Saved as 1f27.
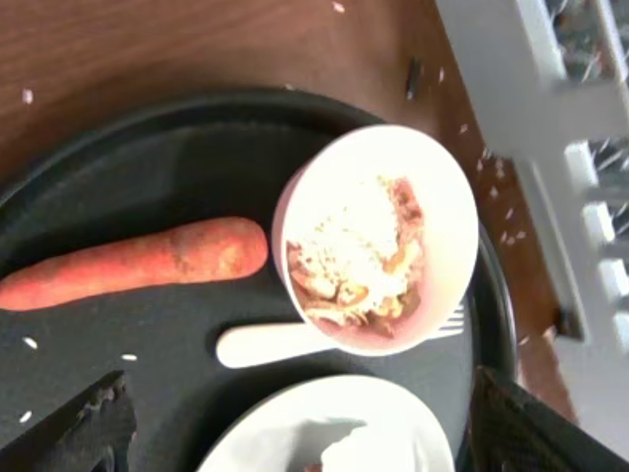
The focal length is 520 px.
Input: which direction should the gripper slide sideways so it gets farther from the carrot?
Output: right
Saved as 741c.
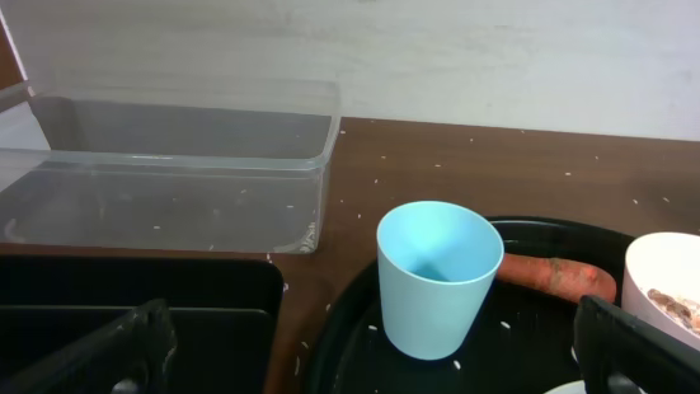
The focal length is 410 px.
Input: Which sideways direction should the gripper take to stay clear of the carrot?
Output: left
